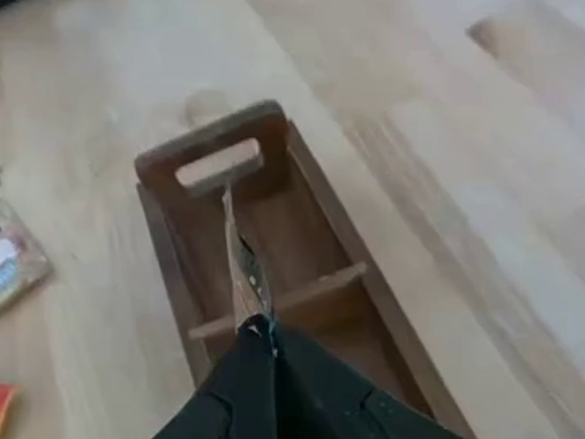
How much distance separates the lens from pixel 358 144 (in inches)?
11.49

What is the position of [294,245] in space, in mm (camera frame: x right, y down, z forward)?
(0, 13, 254)

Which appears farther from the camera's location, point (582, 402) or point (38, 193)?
point (38, 193)

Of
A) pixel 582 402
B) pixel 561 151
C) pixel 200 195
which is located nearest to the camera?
pixel 582 402

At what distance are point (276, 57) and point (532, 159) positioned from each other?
16.0cm

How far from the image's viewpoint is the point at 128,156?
0.31 metres

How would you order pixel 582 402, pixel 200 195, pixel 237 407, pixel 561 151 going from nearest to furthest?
pixel 237 407
pixel 582 402
pixel 200 195
pixel 561 151

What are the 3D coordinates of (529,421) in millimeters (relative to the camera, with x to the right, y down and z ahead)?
(88, 76, 207)

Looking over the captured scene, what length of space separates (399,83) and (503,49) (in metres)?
0.06

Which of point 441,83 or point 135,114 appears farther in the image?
point 135,114

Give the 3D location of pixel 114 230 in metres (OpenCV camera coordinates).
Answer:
(-0.100, 0.006, 0.282)

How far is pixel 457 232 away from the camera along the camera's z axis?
0.837 feet

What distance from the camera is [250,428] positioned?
2.47 inches

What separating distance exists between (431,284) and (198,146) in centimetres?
11.9

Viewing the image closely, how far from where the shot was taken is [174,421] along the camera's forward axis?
2.51 inches

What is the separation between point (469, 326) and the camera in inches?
9.06

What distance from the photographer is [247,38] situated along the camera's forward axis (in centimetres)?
35.5

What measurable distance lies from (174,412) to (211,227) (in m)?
0.09

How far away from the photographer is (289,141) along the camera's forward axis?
237 millimetres

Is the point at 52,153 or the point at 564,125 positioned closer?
the point at 564,125

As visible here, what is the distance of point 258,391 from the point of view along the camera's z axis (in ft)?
0.24

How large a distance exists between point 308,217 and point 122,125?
0.487 feet
